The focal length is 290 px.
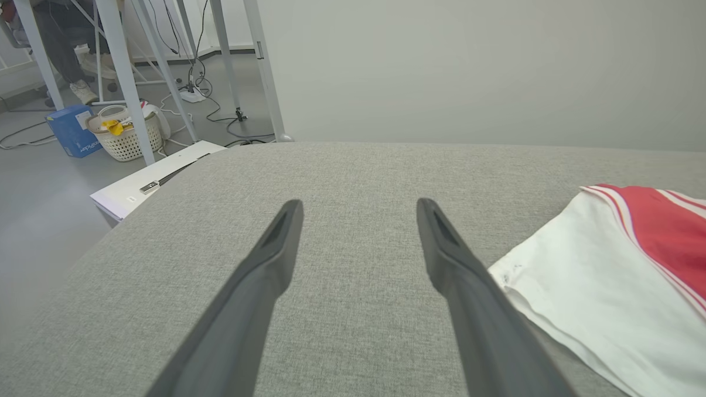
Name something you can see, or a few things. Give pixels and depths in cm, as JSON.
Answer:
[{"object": "basket", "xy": [126, 140], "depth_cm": 98.5}, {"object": "blue box", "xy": [73, 129], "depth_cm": 102.9}]

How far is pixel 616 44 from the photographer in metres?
0.417

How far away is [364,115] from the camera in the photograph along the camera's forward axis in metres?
0.573

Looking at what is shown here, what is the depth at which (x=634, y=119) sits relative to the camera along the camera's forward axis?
0.474 meters

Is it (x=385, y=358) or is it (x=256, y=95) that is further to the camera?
(x=256, y=95)

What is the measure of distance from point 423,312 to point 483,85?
17.99 inches

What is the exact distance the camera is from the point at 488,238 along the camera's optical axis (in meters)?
0.216

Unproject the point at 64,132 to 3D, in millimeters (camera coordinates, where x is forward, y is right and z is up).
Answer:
(1009, -1093, 251)

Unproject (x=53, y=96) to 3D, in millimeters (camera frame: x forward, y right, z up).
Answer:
(1063, -1213, 410)

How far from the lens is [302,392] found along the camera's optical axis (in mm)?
147

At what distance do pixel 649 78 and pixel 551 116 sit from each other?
0.148 meters

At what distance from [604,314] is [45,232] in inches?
47.20

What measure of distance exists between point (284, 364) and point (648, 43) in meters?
0.638

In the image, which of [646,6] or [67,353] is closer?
[67,353]

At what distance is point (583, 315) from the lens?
165mm

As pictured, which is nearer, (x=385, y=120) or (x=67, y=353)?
(x=67, y=353)

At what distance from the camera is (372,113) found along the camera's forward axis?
22.35 inches

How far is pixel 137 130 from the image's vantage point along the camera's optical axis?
0.823 meters
